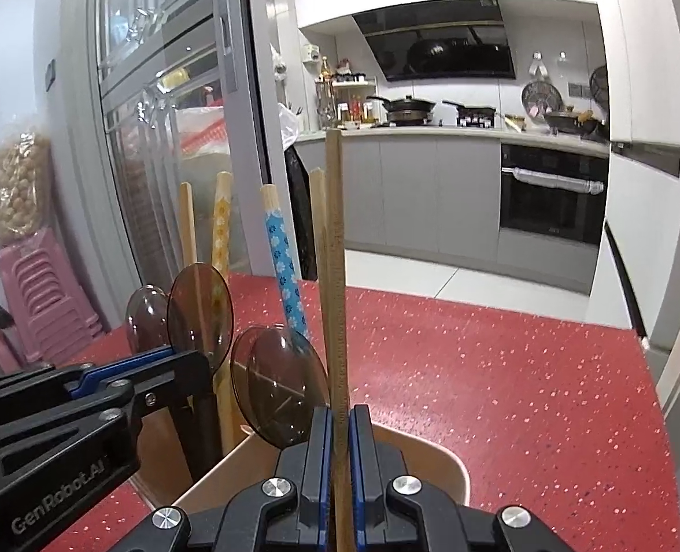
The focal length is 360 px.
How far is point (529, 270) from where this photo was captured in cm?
172.9

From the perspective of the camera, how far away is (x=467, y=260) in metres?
1.935

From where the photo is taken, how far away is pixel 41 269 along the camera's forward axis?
1055 mm

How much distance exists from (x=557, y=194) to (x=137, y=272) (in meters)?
1.840

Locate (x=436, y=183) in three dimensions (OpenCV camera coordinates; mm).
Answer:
(524, -520, 1873)

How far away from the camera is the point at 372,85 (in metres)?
2.293

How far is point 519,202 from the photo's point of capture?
1634 mm

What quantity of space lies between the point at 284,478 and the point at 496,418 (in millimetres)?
266

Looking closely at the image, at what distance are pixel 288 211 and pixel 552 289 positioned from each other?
1.611 metres

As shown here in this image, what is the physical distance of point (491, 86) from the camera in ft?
6.185

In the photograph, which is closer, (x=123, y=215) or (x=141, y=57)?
(x=141, y=57)

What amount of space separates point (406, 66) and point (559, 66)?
1.019m

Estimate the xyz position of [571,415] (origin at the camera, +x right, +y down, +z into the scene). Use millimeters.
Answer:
(218, 122, 262)

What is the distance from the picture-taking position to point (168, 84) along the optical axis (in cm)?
63.8

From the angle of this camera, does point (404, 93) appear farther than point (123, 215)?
Yes

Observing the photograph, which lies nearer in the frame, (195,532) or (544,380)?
(195,532)

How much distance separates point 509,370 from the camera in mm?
337

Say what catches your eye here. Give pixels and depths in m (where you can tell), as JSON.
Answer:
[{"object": "held spoon", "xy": [200, 310], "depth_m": 0.166}, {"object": "plain wooden chopstick", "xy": [336, 281]}]
